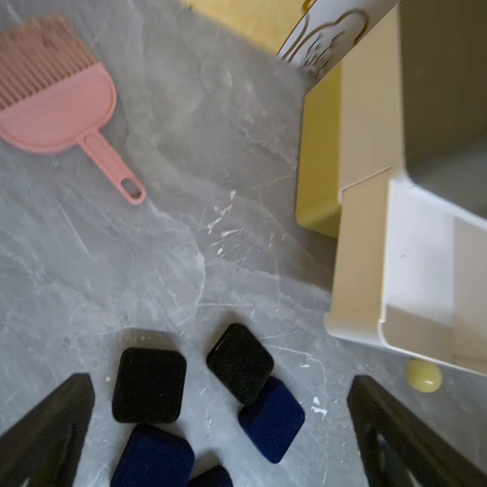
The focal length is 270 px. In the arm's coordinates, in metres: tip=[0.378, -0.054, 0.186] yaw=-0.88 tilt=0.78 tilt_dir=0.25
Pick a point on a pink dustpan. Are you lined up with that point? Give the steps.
Pink dustpan: at (44, 97)
Spot straight below the gripper: (140, 333)
Offset right in the image ≈ -0.103 m
Offset up in the image ≈ 0.206 m
Image right, in the arm's axes = (cos(yaw), sin(yaw)) = (cos(-0.88), sin(-0.88)) = (0.637, -0.771)
Image up, in the arm's axes = (-sin(yaw), cos(yaw)) = (0.771, 0.637)
Move = offset right · image right + offset up · image up = -0.103 · (0.637, -0.771) + 0.206 · (0.771, 0.637) = (0.093, 0.211) m
Goal = tip + move = (0.378, -0.054) + (0.093, 0.211) = (0.471, 0.157) m
Distance to move = √(0.093² + 0.211²) = 0.231 m
Lined up (within 0.02 m)? 0.231 ≥ 0.02, so no
